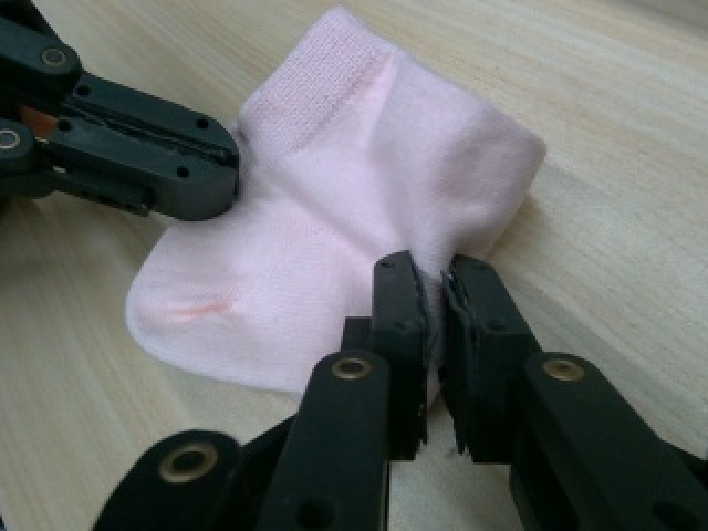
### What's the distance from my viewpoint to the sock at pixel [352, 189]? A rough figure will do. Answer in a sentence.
The estimated depth of the sock at pixel [352, 189] from the camera is 4 inches.

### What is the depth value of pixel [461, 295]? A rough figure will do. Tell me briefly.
The scene depth at pixel [461, 295] is 3 inches.

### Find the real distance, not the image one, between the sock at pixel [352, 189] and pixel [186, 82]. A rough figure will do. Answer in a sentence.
Taking depth into account, the sock at pixel [352, 189] and pixel [186, 82] are 5 inches apart.

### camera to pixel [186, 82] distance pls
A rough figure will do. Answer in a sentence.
Seen from the camera, pixel [186, 82] lies at a depth of 7 inches.

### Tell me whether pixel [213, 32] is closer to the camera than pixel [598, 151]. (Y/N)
N

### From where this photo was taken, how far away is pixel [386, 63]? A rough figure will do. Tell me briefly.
By my estimate, pixel [386, 63] is 4 inches from the camera.

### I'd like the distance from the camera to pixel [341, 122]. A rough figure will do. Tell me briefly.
The z-distance from the camera to pixel [341, 122] is 4 inches.

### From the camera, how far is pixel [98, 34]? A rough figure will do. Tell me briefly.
Pixel [98, 34] sits 9 inches from the camera.

